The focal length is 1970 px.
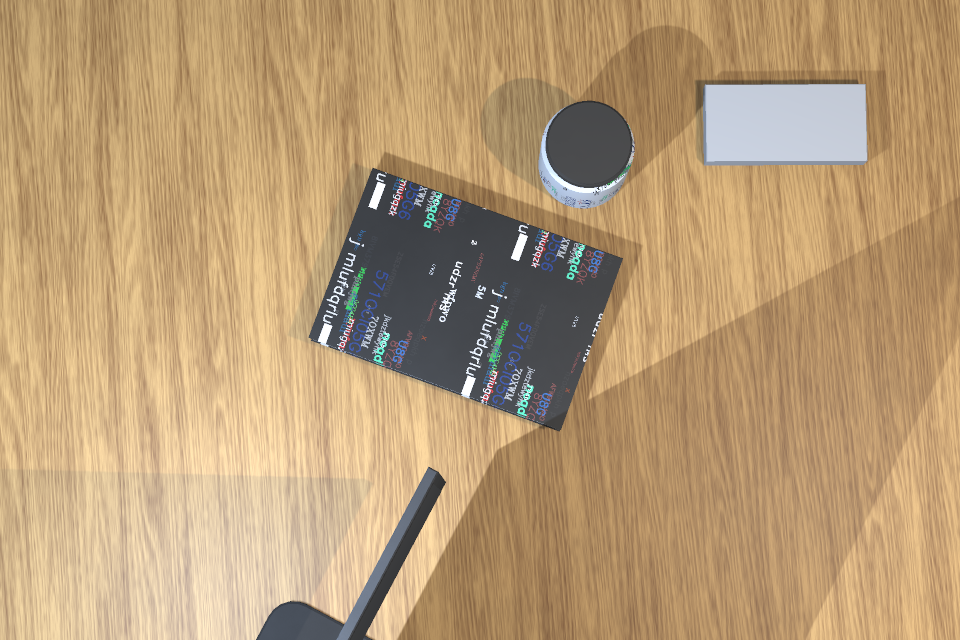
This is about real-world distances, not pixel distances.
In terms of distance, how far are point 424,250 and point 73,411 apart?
0.361m

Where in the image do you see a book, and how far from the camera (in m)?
[465, 299], 1.818 m

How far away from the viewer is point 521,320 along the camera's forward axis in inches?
71.48

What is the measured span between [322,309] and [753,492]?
43.4cm

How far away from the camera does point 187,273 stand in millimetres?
1851

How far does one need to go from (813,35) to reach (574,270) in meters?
0.326

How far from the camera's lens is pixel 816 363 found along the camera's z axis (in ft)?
6.046

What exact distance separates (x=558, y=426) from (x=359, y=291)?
22.1 cm

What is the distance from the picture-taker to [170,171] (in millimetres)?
1861

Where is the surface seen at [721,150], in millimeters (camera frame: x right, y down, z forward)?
(225, -158, 1840)

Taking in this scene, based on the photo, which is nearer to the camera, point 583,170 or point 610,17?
point 583,170

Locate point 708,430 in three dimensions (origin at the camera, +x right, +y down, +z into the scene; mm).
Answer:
(213, 103, 1836)

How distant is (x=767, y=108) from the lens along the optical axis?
184.5 centimetres

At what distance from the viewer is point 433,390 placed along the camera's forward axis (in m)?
1.840

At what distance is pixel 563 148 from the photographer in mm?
1751

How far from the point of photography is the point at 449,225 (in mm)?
1825
